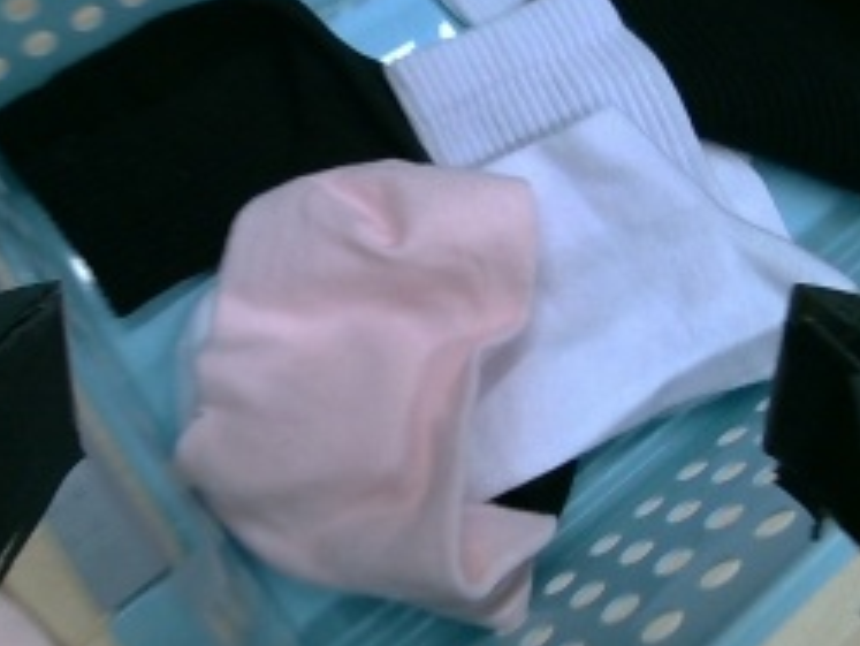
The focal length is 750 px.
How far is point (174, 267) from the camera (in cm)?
20.5
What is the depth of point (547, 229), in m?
0.201
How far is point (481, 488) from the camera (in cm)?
19.0
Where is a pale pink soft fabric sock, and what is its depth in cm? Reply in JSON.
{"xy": [374, 291], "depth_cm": 18.6}
